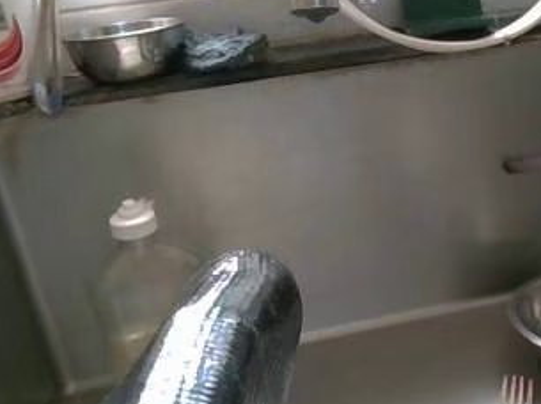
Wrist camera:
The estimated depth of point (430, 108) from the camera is 53.6 cm.
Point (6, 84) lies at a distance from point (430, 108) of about 29.5 cm.
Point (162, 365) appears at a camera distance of 6.9 cm.
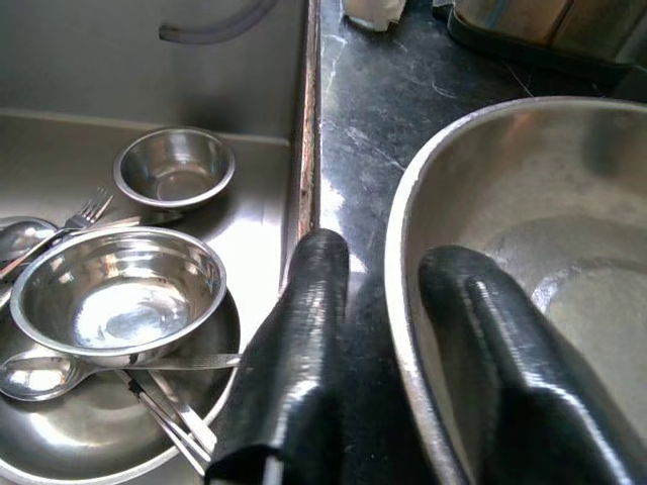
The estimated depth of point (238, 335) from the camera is 33.6 cm.
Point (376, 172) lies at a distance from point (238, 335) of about 22.9 cm.
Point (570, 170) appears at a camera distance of 15.1 cm.
